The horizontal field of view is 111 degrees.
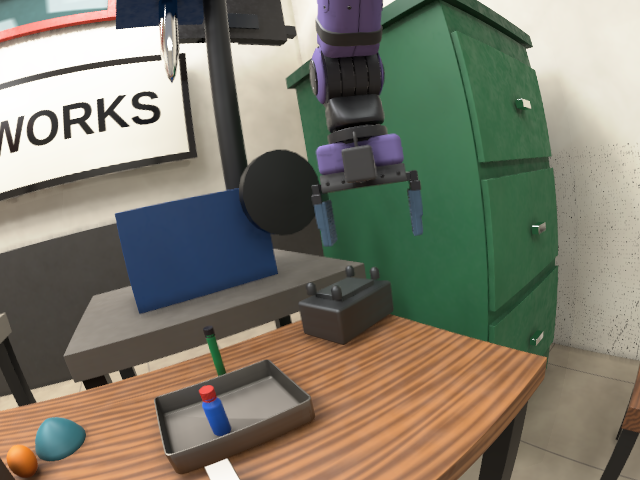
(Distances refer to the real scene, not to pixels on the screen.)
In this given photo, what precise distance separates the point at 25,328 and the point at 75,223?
0.953 m

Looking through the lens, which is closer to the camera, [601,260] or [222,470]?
[222,470]

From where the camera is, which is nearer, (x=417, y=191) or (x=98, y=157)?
(x=417, y=191)

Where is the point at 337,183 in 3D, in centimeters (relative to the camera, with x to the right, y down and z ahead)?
(1.9, -6.2, 35.9)

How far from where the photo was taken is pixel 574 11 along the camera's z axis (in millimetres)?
998

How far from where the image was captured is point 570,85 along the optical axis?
117.9 cm

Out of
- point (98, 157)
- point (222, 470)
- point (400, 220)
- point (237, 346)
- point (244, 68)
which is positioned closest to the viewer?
point (222, 470)

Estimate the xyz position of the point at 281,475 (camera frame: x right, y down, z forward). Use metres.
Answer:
(-0.051, 0.314, 0.358)

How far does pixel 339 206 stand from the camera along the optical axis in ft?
4.737

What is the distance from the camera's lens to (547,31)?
116.8cm

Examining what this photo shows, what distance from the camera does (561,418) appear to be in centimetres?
99.6

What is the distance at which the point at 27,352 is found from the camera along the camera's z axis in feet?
5.779

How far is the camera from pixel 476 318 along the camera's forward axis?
94.7 centimetres

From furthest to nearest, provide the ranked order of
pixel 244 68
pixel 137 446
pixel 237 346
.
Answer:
pixel 244 68, pixel 237 346, pixel 137 446

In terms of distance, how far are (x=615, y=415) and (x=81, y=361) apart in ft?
6.337

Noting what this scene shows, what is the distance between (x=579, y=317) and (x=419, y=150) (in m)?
1.387

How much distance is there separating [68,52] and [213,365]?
2860 millimetres

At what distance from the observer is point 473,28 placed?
0.854m

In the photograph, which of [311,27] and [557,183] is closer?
[557,183]

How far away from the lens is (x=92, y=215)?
213.1 centimetres

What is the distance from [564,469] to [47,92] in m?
3.713

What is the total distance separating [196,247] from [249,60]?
2470 mm

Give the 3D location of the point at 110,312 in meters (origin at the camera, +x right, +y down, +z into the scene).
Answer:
(-0.724, 0.250, 0.959)
